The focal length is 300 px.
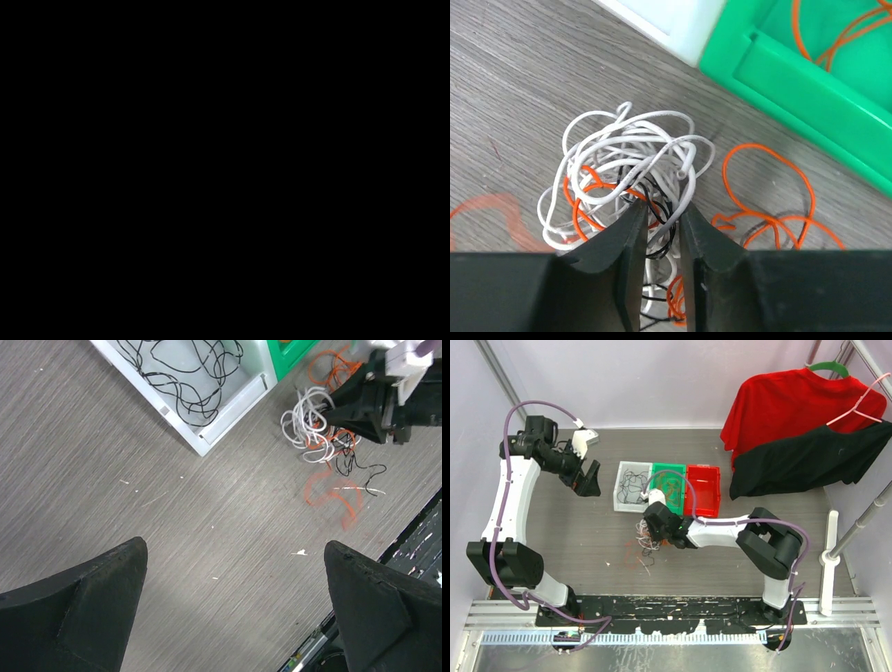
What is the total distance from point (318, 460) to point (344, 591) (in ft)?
0.96

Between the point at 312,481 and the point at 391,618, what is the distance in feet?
1.06

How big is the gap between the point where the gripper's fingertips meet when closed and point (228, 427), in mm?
210

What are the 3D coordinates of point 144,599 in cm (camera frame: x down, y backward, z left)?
(12.1, -38.9, 9.7)

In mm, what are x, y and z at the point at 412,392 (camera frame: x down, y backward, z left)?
(-91, -228, -153)

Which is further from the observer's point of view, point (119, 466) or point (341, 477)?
point (341, 477)

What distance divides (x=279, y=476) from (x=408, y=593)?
1.031 ft

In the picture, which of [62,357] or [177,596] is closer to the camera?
[62,357]

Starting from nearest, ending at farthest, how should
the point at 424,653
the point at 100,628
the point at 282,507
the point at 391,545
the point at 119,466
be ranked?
1. the point at 424,653
2. the point at 100,628
3. the point at 119,466
4. the point at 282,507
5. the point at 391,545

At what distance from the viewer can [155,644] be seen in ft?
1.32

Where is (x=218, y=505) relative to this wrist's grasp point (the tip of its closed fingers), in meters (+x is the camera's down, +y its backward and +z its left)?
(-0.019, -0.230, 0.010)

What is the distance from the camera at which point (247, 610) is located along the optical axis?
40.8 cm

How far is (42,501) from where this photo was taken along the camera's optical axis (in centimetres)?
35.5

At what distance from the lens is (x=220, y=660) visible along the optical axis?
16.42 inches

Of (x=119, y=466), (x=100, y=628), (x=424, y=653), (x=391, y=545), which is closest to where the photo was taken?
(x=424, y=653)

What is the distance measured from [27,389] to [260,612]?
1.275 ft

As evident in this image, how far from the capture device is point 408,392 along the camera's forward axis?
0.748 feet

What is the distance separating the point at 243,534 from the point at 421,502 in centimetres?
26.4

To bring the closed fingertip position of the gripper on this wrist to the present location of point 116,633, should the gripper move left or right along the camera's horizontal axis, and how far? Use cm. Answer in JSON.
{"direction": "left", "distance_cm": 4.6}

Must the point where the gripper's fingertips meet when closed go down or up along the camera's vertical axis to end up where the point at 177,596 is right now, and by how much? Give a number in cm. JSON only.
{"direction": "down", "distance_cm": 9.9}

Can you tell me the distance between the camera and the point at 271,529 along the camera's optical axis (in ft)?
1.29

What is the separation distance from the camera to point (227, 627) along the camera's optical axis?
40.9 centimetres

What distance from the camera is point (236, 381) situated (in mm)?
347

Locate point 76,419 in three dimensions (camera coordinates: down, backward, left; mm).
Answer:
(-97, -345, 162)

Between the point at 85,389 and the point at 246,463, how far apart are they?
200mm

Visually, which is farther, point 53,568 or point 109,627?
point 53,568

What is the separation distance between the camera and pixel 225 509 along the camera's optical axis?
38.1 centimetres
